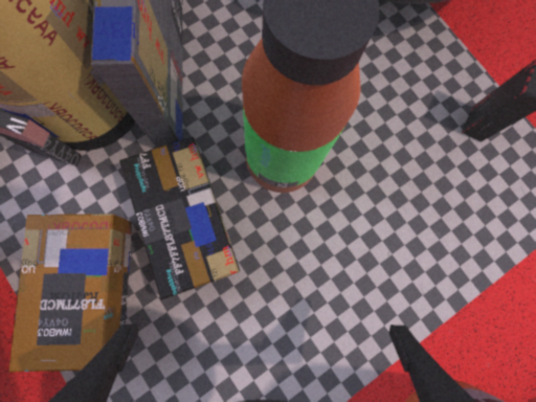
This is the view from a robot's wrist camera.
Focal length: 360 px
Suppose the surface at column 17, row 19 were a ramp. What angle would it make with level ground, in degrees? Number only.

90

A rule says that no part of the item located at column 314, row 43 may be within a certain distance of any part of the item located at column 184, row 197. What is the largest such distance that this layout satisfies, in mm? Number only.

23

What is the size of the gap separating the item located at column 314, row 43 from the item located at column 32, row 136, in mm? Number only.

96

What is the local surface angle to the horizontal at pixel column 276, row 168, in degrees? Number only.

90

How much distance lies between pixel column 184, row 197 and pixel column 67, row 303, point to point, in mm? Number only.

73

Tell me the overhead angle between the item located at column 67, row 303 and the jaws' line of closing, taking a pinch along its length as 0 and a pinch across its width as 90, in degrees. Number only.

89

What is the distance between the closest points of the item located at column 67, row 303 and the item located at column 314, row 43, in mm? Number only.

73

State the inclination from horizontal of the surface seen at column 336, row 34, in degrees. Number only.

0

